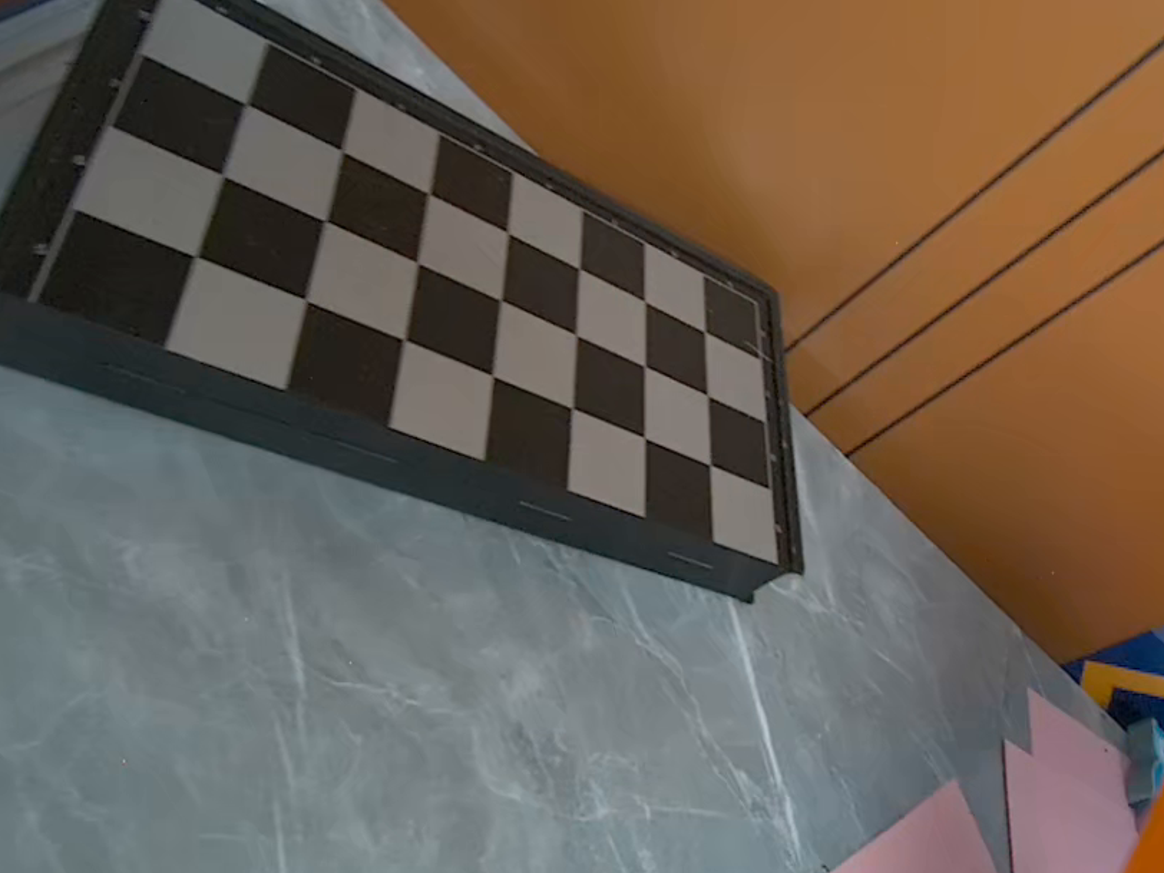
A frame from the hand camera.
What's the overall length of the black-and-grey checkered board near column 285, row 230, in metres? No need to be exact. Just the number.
0.28
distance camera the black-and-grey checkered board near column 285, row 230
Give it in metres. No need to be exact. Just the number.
0.34
